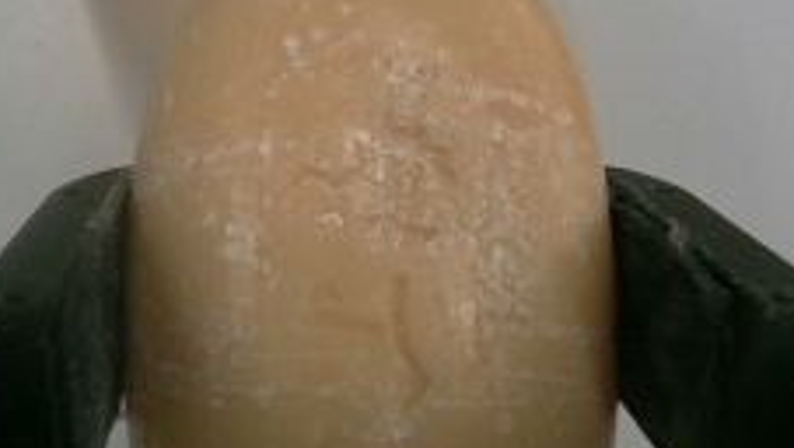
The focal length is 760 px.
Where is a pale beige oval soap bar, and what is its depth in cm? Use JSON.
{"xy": [369, 383], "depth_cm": 7.0}
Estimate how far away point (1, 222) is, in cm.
17.1
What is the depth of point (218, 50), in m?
0.08
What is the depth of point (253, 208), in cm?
7.5
